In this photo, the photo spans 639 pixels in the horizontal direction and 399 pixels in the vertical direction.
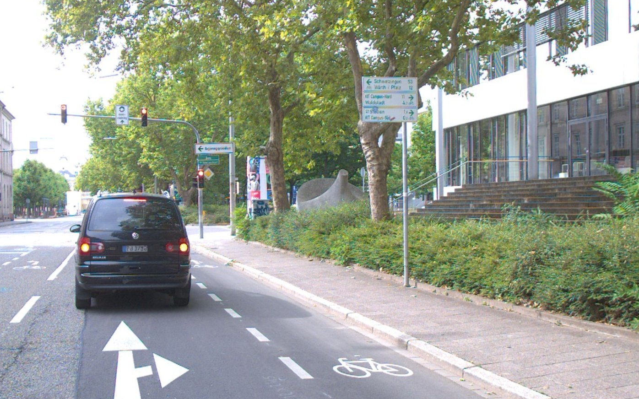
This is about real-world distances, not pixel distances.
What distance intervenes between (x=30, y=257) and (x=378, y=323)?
53.2ft

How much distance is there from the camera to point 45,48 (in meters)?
24.8

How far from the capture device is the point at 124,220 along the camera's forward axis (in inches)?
419

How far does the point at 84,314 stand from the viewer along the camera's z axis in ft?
35.1

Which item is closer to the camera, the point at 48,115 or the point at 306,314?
the point at 306,314

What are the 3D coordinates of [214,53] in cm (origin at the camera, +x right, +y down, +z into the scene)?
(-390, -517, 2732)

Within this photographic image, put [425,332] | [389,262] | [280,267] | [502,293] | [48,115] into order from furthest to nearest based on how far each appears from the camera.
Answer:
1. [48,115]
2. [280,267]
3. [389,262]
4. [502,293]
5. [425,332]

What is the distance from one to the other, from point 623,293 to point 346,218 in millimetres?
11972

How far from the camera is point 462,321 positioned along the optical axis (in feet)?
30.8

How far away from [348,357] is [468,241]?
5979mm

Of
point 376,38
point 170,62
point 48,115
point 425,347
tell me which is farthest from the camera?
point 48,115

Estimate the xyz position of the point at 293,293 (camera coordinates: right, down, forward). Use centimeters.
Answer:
(-48, 165, 1355)

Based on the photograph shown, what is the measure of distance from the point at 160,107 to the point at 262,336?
48892 mm

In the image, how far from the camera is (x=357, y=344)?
27.9ft

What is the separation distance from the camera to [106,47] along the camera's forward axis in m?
27.7

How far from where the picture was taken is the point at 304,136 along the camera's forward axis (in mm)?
27852

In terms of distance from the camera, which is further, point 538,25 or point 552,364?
point 538,25

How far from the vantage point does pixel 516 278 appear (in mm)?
10252

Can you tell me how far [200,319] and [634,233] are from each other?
18.4 feet

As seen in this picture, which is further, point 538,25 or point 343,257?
point 343,257

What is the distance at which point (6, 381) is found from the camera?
21.1ft

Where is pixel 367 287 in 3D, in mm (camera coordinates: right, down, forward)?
(860, 1493, 13183)

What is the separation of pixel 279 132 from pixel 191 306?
1533 centimetres
